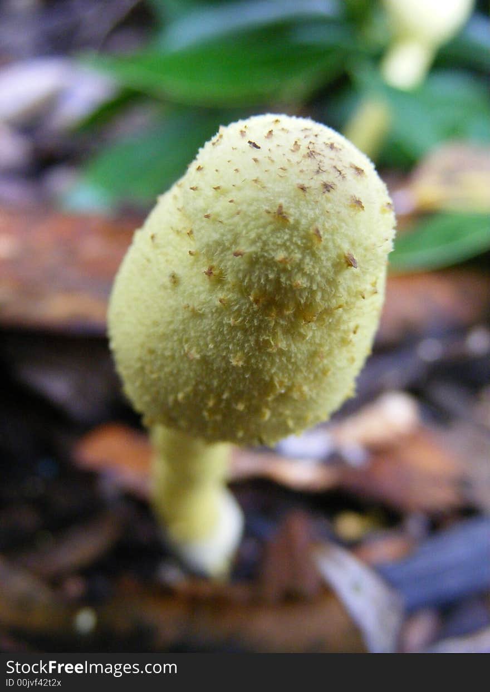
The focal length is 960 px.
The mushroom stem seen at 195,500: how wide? 0.9 cm
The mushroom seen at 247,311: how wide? 2.4 cm
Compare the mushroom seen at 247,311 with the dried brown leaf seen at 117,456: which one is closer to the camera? the mushroom
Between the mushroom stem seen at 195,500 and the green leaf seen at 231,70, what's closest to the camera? the mushroom stem
